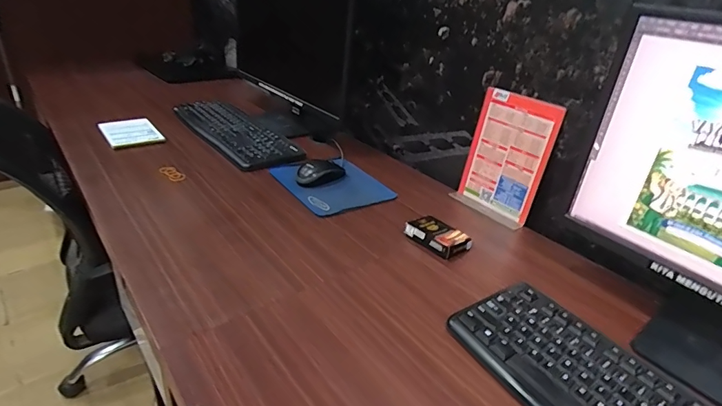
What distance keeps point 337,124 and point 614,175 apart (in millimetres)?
679

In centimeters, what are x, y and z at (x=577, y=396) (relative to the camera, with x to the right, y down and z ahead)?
(21.8, 19.4, 43.1)

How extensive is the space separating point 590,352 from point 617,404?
0.215ft

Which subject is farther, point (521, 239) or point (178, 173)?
point (178, 173)

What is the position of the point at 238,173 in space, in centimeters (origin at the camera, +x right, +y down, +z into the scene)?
(-24.7, -5.9, 86.7)

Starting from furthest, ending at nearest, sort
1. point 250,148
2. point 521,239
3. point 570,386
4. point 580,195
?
point 250,148
point 521,239
point 580,195
point 570,386

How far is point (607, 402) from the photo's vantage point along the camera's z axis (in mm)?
422

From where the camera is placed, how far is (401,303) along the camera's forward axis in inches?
21.60

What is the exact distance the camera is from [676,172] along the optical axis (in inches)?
19.41

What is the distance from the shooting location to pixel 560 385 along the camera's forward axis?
44.1 centimetres

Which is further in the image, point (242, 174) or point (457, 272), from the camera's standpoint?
point (242, 174)

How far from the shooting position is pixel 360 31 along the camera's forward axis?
3.271 feet

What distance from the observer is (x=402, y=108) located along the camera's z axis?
968 millimetres

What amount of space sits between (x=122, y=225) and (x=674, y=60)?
0.792 meters

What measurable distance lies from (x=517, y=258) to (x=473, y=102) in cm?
30.7

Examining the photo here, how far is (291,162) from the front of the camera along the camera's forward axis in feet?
3.028

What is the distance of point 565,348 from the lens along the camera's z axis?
0.483 m

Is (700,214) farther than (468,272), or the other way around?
(468,272)

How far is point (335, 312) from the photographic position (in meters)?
0.522

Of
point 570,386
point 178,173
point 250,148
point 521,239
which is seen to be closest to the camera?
point 570,386

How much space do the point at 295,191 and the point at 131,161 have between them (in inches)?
15.86

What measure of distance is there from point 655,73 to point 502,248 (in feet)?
1.078

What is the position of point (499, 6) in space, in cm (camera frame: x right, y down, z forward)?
(23.5, -33.5, 73.0)
